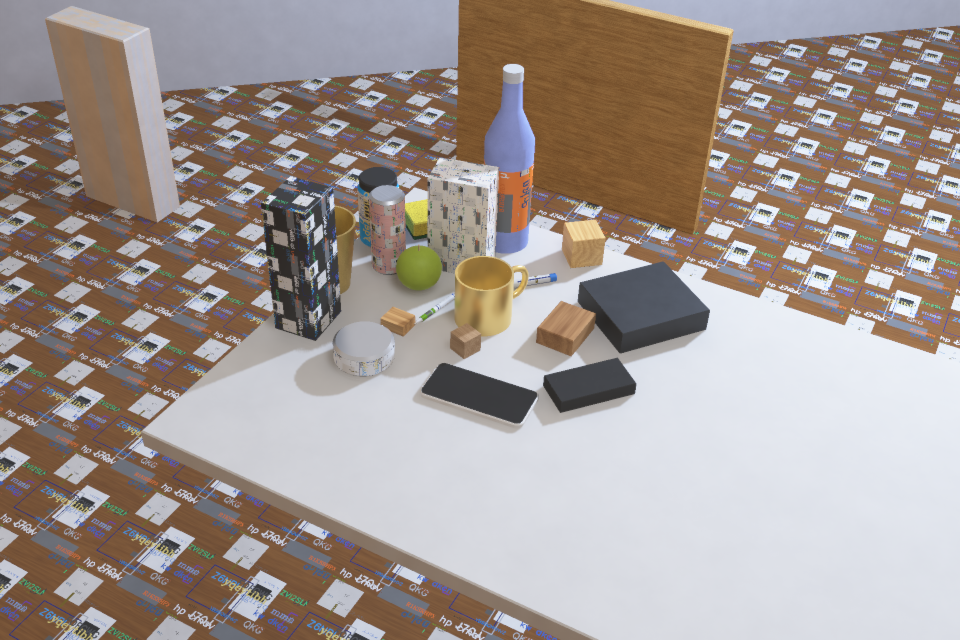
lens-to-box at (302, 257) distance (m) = 1.48
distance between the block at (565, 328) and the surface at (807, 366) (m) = 0.35
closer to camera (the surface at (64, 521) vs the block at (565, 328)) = block at (565, 328)
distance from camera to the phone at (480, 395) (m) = 1.48
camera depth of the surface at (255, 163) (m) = 3.57
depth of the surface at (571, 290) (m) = 1.68
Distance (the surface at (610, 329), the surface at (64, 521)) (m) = 1.43
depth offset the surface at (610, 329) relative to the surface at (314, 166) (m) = -2.00
